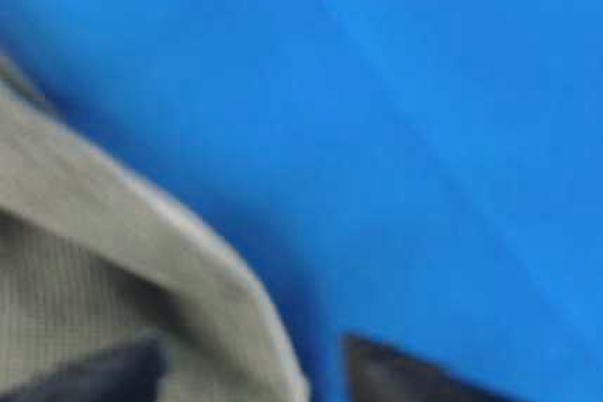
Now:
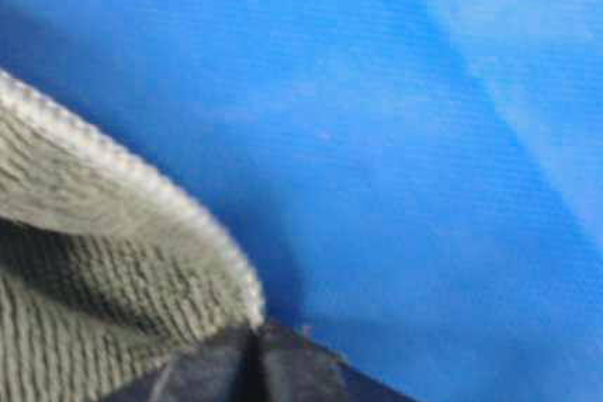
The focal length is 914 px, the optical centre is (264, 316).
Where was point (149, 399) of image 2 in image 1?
on the gripper
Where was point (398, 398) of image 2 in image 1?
on the gripper
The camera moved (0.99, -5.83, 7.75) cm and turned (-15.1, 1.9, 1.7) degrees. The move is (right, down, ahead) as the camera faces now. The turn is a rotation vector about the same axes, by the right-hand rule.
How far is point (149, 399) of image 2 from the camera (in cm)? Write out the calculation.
Match in image 1: it moves with the camera, so can't triangulate
Estimated depth ≈ 11.3 cm
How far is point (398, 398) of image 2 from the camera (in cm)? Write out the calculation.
Match in image 1: it moves with the camera, so can't triangulate
Estimated depth ≈ 11.3 cm
